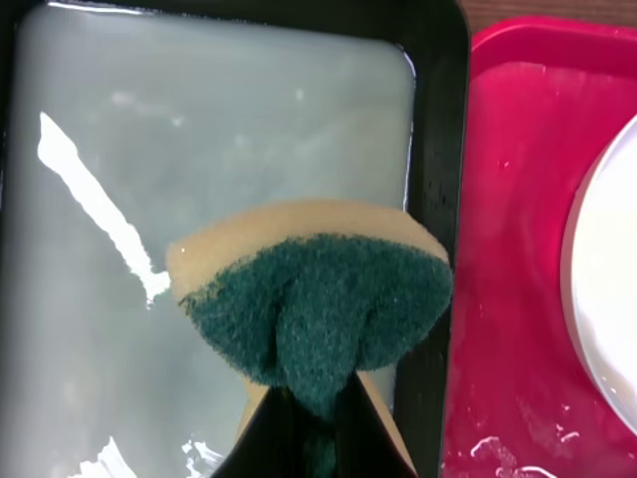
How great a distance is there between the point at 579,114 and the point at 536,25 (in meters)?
0.048

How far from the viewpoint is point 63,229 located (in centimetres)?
18.0

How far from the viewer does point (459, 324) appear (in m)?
0.198

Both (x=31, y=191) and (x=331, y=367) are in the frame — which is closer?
(x=331, y=367)

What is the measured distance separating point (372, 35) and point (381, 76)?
18mm

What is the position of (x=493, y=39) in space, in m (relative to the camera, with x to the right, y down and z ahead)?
(0.075, -0.086, 0.185)

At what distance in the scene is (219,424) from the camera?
18.7 cm

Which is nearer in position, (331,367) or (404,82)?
(331,367)

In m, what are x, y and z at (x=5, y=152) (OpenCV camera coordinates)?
(-0.129, -0.036, 0.177)

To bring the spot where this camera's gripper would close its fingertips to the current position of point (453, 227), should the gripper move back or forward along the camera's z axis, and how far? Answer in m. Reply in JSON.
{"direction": "forward", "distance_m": 0.064}

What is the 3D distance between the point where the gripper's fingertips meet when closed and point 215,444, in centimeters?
11.6

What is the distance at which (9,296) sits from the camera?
0.178m

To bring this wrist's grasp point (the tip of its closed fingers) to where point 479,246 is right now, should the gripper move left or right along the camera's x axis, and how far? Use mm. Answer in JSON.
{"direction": "right", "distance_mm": 75}

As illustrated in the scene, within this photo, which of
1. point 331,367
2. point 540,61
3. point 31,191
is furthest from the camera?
point 540,61

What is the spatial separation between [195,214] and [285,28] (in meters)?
0.090

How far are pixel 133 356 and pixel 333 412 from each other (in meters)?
0.133

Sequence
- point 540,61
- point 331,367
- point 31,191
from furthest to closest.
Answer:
point 540,61 → point 31,191 → point 331,367

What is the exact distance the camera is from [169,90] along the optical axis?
7.27 inches

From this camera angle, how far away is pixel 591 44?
19.2 centimetres

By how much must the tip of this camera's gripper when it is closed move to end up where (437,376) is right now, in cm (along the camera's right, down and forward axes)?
(4.5, 1.7, 6.5)

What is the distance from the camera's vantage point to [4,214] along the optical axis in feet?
0.581

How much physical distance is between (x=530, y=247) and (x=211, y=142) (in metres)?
0.153

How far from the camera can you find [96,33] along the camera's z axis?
181mm

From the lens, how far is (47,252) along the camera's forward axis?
179 millimetres

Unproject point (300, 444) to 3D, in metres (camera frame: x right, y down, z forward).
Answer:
(-0.003, 0.039, 0.082)

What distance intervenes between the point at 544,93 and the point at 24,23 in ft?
0.757

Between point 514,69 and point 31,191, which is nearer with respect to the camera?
point 31,191
